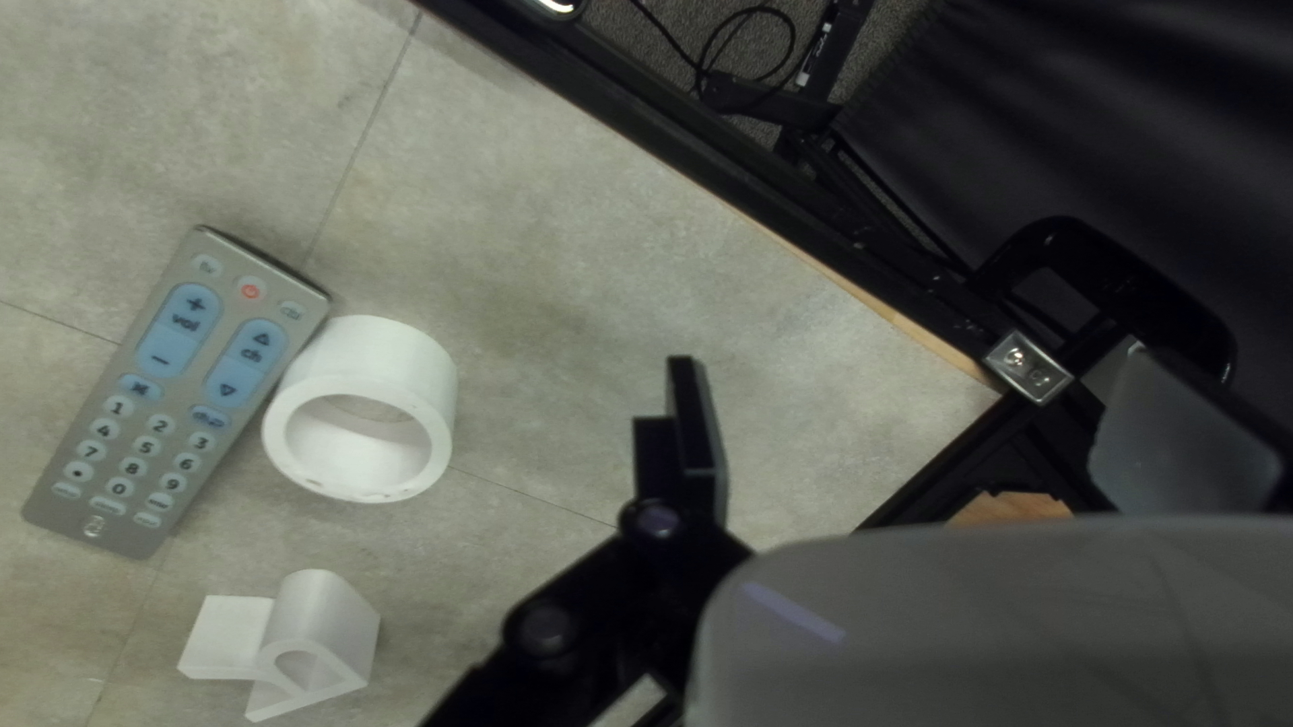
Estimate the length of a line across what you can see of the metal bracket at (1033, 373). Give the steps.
Physical span ~ 3.4 cm
Edges: (997, 343), (1057, 394)
Span in pixels = sqrt((1057 - 997)**2 + (394 - 343)**2) = 79 px
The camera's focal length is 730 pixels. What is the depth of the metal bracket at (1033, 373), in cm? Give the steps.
Depth = focal length * physical span / span in pixels = 730 * 3.4 / 79 = 31.4 cm
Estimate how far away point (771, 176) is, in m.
0.268
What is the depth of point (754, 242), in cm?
27.8
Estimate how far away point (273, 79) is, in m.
0.223
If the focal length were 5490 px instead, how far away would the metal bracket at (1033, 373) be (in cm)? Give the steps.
Depth = focal length * physical span / span in pixels = 5490 * 3.4 / 79 = 236.3 cm
